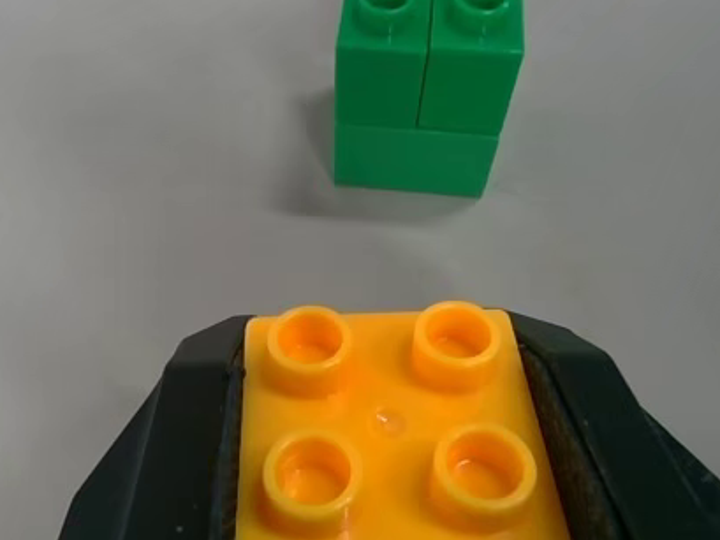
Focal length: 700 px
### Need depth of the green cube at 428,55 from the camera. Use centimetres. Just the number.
12.3

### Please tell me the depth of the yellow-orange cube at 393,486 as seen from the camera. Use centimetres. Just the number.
6.9

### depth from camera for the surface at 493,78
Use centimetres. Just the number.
12.5

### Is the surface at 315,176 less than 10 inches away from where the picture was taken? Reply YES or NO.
YES

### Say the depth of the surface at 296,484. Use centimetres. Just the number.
6.8

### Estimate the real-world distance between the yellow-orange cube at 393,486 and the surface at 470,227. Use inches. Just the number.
3.3

